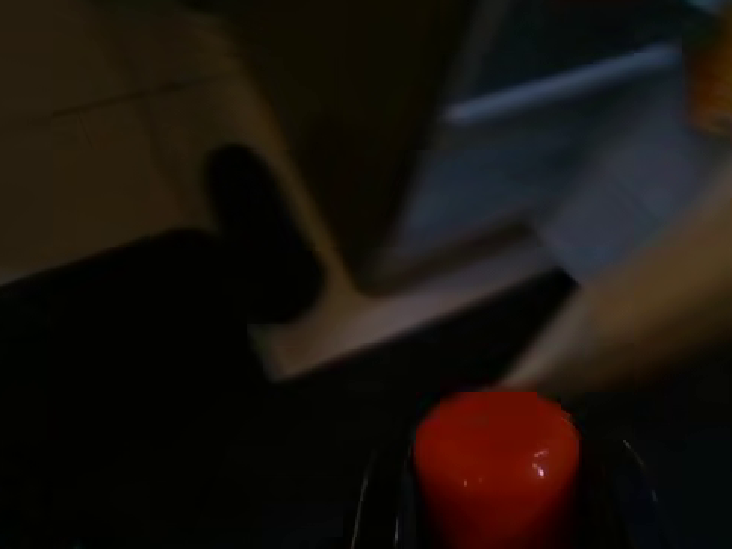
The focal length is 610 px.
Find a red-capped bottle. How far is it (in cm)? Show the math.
Pixel: (495, 454)
Edges: (431, 536), (572, 536)
Apparent size = 572 - 431 = 141 px
Real size ≈ 2.0 cm
Distance from the camera = focal length × real size / apparent size = 610 × 2.0 / 141 = 8.7 cm
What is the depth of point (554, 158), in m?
0.600
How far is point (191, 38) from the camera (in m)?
0.782
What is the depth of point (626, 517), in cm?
7.7
